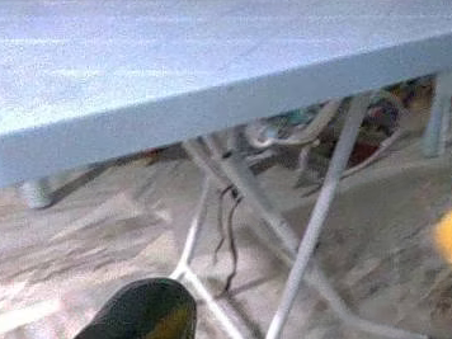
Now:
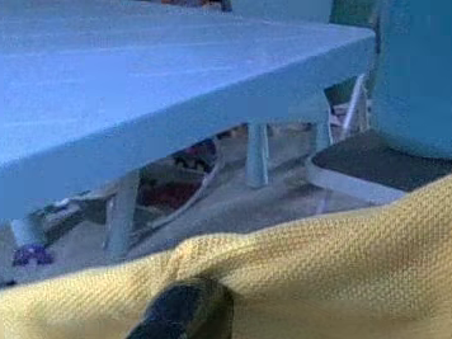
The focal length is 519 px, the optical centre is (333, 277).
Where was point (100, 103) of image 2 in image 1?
[372, 32]
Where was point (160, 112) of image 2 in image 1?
[420, 41]
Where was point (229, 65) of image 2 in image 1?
out of view
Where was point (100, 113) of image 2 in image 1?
[375, 38]
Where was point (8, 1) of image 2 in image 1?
out of view
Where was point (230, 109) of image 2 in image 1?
out of view
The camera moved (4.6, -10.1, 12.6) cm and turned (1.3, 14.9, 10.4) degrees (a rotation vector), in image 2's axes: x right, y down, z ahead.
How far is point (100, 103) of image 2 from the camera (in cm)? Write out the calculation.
Match in image 1: (372, 32)
Lens distortion: small
With the camera's turn undone = (372, 32) rotated by (-1.3, -14.9, -10.4) degrees = (192, 50)
Shift in x = 192 - 100 = 92 px
Pixels from centre = 192 - 333 = -141 px
Depth = (focal length * move right - pixels from centre * move ahead) / shift = (519 * 4.6 - (-141) * 12.6) / 92 = (2387.4 - (-1776.6)) / 92 = 4164 / 92 = 45.3 cm
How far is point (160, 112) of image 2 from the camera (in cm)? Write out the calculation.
Match in image 1: (420, 41)
Lens distortion: small
With the camera's turn undone = (420, 41) rotated by (-1.3, -14.9, -10.4) degrees = (242, 55)
Shift in x = 242 - 160 = 82 px
Pixels from centre = 242 - 333 = -91 px
Depth = (focal length * move right - pixels from centre * move ahead) / shift = (519 * 4.6 - (-91) * 12.6) / 82 = (2387.4 - (-1146.6)) / 82 = 3534 / 82 = 43.1 cm
